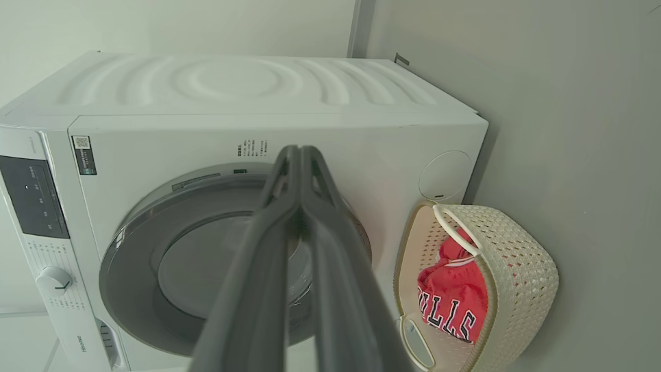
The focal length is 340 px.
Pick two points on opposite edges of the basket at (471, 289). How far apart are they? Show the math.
Real size ~ 26.1 cm
Edges: (395, 284), (554, 295)
Apparent size = sqrt((554 - 395)**2 + (295 - 284)**2) = 159 px
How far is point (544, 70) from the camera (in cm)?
49.0
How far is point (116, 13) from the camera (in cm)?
98.6
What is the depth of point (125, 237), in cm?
52.9
